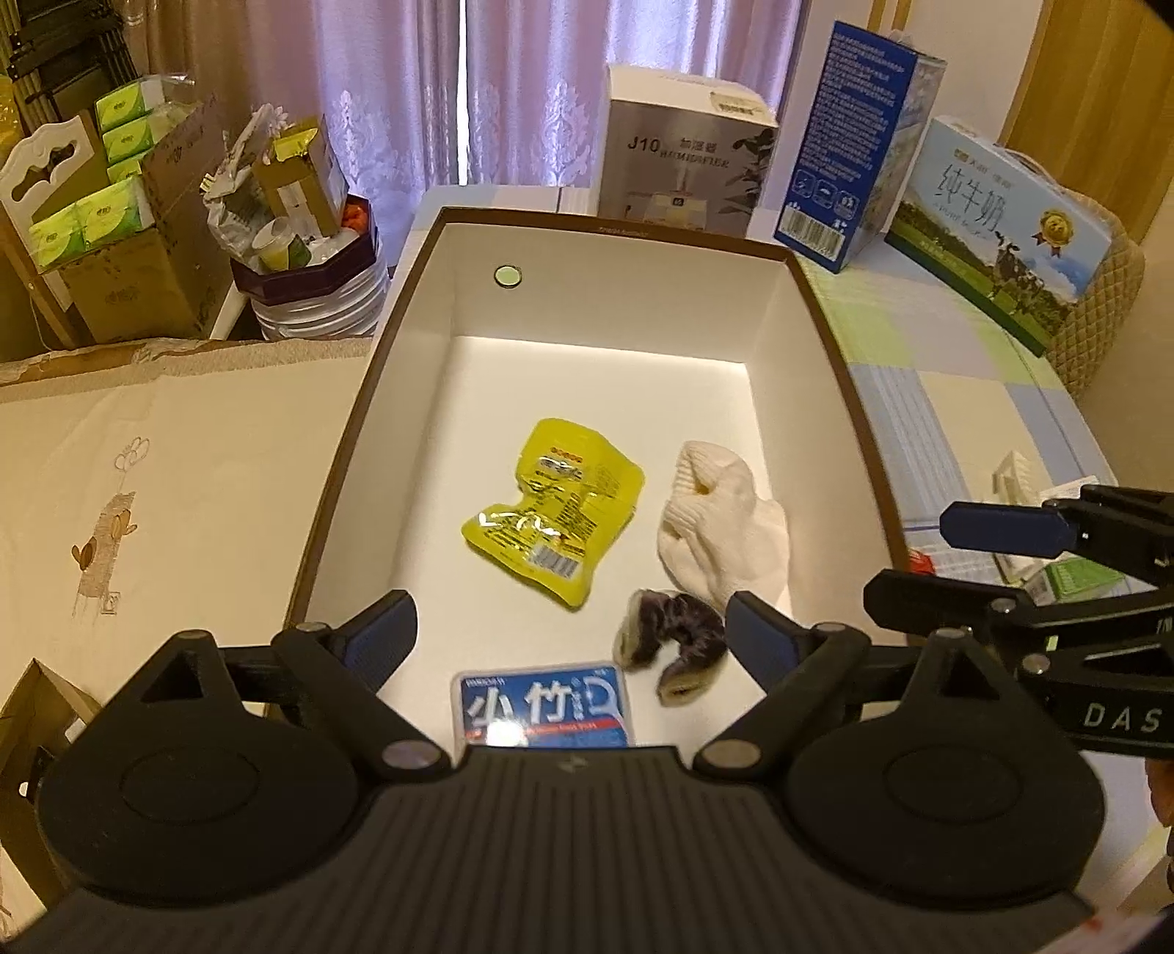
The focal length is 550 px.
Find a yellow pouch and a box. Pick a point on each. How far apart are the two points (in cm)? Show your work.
Yellow pouch: at (554, 514), depth ≈ 31.6 cm
Box: at (836, 352), depth ≈ 28.2 cm
Gap across the image ≈ 18.6 cm
Depth gap = 31.6 − 28.2 = 3.4 cm
Distance = √(gap across the image² + depth gap²) = √(18.6² + 3.4²) = 18.9 cm
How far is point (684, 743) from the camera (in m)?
0.258
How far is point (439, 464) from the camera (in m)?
0.348
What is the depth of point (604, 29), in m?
1.040
